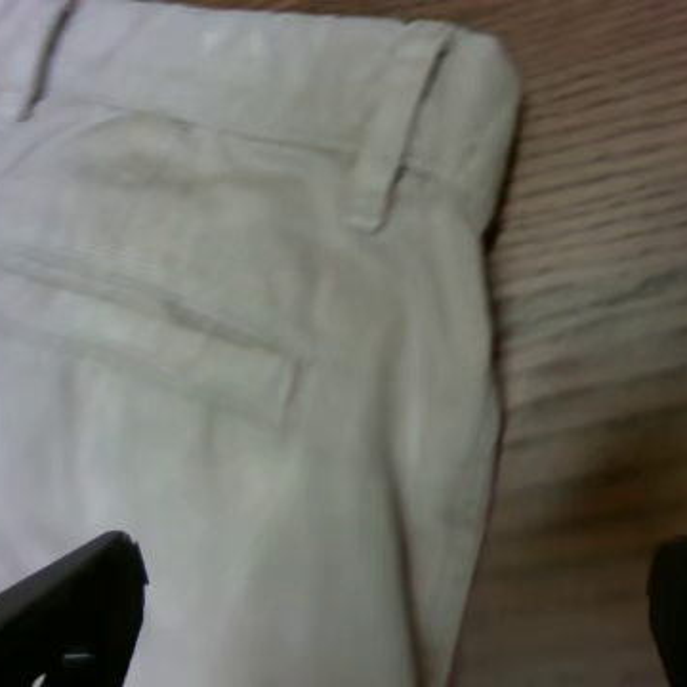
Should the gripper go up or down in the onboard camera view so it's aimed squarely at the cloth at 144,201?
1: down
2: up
2
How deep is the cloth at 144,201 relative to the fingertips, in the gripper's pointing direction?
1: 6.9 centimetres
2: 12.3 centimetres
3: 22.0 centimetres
2
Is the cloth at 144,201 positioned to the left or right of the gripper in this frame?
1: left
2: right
1
